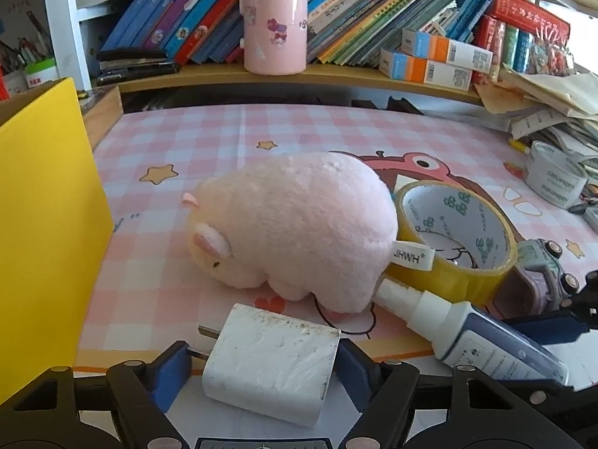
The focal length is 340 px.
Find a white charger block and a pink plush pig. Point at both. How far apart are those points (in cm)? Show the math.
White charger block: at (269, 364), depth: about 12.6 cm
Pink plush pig: at (302, 223), depth: about 14.2 cm
Offset across the image: about 5.7 cm
Depth offset = 14.2 - 12.6 = 1.6 cm
Straight-line distance = sqrt(offset across the image^2 + depth offset^2) = sqrt(5.7^2 + 1.6^2) = 5.9 cm
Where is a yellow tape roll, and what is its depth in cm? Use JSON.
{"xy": [473, 240], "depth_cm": 20.6}
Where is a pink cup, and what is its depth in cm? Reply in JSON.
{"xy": [272, 1], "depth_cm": 31.7}
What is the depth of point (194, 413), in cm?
14.1
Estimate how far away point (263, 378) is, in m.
0.124
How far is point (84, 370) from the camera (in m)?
0.154
